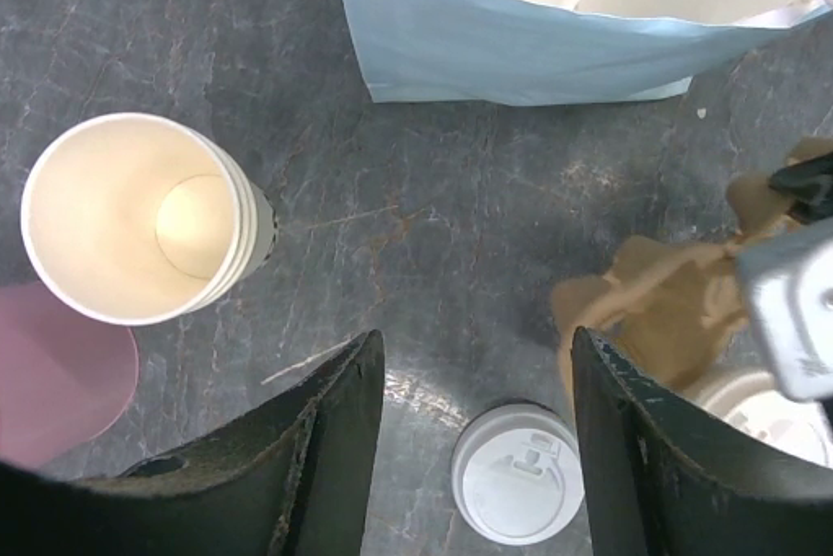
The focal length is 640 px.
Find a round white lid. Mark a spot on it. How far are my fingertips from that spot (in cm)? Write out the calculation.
Where the fingertips would meet: at (476, 341), depth ≈ 14.9 cm
Round white lid: at (515, 455), depth ≈ 40.7 cm
Ahead = object depth - fingertip depth = 40.7 - 14.9 = 25.8 cm
Right of the fingertips ≈ 2.2 cm
Down from the fingertips ≈ 10.5 cm
Total distance = √(ahead² + right² + down²) = √(25.8² + 2.2² + 10.5²) = 27.9 cm
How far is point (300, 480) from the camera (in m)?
0.081
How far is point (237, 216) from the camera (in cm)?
27.5
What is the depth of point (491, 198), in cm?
42.4
